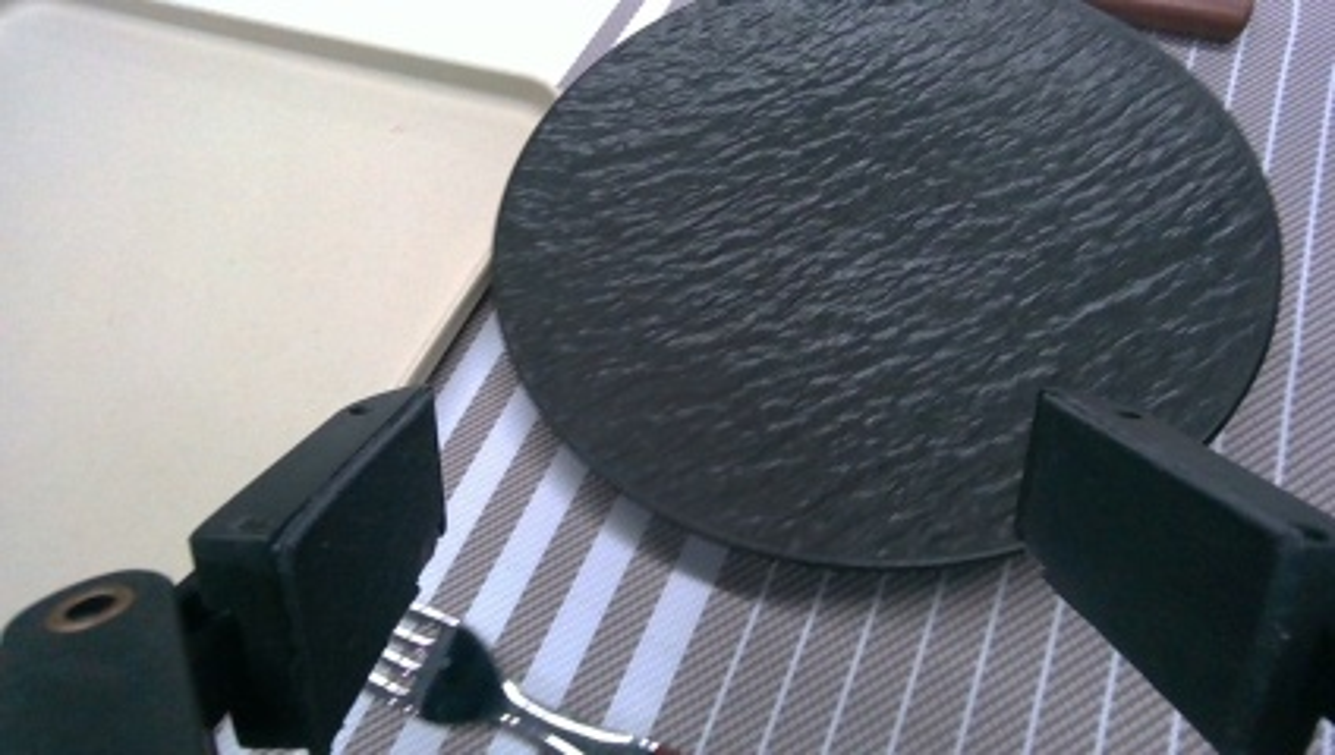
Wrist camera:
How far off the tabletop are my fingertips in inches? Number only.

2.9

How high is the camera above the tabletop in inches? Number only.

7.0

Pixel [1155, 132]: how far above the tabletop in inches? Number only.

0.8

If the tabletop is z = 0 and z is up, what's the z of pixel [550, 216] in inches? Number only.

0.7

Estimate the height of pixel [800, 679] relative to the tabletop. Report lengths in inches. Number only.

0.0

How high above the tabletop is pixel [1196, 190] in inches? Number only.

0.8

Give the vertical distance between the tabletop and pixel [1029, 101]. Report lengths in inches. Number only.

0.6

